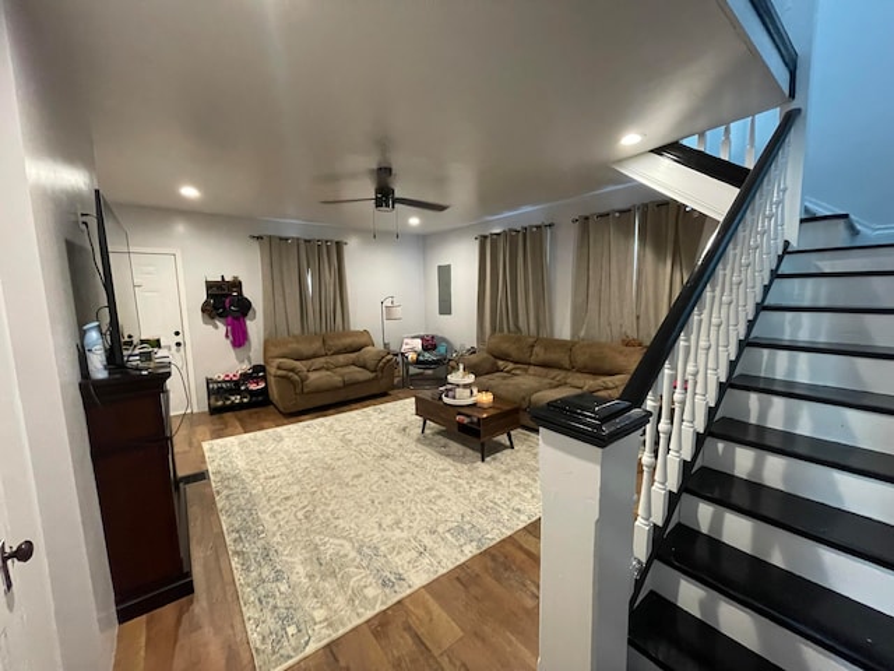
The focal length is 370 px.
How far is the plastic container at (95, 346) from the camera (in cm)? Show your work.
Edges: (89, 322), (100, 379)
True size ≈ 25.4 cm
Size in the image = √((100 − 89)² + (379 − 322)²) = 58 px
Distance from the camera = focal length × true size / size in the image = 370 × 25.4 / 58 = 162.0 cm
